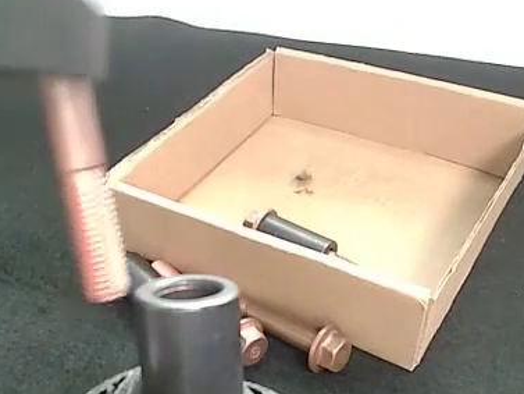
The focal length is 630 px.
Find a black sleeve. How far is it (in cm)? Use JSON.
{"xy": [189, 366], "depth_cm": 11.0}
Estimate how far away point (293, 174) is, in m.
0.360
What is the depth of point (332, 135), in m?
0.385
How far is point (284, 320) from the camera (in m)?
0.277
